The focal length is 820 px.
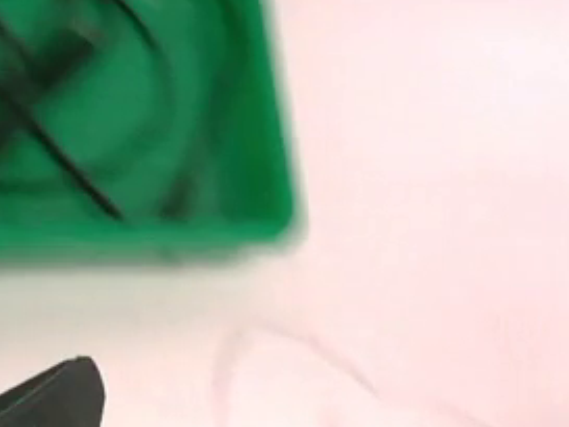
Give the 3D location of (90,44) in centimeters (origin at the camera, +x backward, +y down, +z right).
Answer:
(-51.1, -10.0, -11.6)

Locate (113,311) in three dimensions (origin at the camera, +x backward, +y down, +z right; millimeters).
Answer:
(-454, 54, -93)

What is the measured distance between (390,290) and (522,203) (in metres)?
0.131

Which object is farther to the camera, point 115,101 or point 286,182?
point 115,101

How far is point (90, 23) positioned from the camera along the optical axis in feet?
1.707

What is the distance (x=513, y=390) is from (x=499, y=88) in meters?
0.231

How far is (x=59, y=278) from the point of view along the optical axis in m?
0.454

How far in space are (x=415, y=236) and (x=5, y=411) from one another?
17.12 inches

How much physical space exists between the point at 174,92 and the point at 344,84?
12.0cm

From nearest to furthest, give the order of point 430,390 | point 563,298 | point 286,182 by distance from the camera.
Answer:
point 286,182 < point 430,390 < point 563,298

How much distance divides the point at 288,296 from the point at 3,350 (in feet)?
0.526

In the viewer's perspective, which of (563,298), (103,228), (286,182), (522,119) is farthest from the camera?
(522,119)

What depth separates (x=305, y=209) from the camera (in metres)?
0.516

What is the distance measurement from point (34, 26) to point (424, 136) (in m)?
0.259

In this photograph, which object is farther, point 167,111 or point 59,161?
point 167,111

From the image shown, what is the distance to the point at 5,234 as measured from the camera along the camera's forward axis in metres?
0.395

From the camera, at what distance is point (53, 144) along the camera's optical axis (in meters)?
0.476

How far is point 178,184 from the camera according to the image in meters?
0.492

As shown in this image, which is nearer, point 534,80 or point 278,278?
point 278,278

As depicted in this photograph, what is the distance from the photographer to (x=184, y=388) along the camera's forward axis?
0.447 meters

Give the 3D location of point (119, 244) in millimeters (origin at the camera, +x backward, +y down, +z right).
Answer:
(-417, 16, -82)

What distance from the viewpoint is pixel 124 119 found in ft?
1.648

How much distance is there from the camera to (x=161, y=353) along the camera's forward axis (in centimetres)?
45.2
